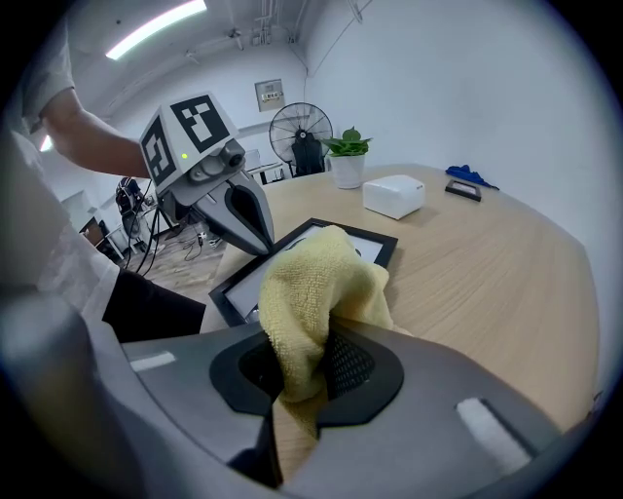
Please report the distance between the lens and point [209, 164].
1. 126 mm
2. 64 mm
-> 1
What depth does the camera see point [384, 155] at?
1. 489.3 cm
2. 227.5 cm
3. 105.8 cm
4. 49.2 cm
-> 3
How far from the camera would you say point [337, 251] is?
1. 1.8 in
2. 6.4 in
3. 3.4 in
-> 3
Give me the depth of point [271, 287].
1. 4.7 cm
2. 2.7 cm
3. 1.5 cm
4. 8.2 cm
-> 4
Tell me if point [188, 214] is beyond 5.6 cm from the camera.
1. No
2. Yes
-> 2
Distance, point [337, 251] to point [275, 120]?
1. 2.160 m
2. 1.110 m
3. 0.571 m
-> 1
